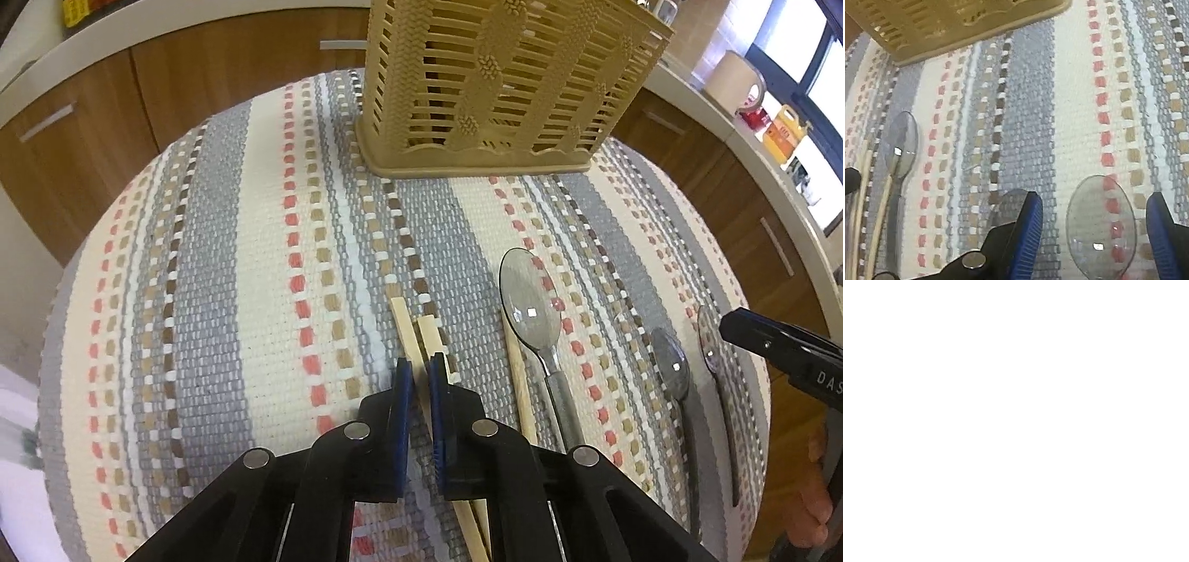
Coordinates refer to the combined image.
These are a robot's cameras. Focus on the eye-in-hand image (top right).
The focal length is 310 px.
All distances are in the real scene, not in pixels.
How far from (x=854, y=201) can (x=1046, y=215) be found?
17.5 centimetres

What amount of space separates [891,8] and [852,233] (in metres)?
0.18

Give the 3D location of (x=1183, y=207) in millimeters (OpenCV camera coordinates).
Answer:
(79, 34, 132)

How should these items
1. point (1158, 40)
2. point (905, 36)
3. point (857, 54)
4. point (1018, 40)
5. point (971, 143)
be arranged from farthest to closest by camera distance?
1. point (857, 54)
2. point (905, 36)
3. point (1018, 40)
4. point (971, 143)
5. point (1158, 40)

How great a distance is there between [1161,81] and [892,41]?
9.03 inches

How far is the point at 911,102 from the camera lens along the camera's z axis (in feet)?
0.83

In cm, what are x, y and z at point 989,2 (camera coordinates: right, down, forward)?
(-2.5, -10.1, 21.7)

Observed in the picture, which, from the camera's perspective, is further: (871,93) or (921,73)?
(871,93)

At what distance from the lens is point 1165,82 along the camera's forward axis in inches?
6.40

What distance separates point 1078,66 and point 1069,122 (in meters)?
0.04

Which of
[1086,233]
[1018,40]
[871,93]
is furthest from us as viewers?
[871,93]

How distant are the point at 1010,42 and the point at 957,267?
7.35 inches

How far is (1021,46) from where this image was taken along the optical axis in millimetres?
225

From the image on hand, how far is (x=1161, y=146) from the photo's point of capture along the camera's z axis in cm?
14.9

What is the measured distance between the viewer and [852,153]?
0.27 meters

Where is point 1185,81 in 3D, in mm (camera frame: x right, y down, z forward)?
(96, -34, 157)

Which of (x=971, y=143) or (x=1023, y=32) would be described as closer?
(x=971, y=143)

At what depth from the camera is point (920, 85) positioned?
0.26 m

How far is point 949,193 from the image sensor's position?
19.7 cm

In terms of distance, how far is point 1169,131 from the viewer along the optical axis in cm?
15.0

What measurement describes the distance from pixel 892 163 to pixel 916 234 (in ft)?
0.20

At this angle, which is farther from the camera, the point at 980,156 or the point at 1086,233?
the point at 980,156

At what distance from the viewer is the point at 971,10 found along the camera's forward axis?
0.22 meters
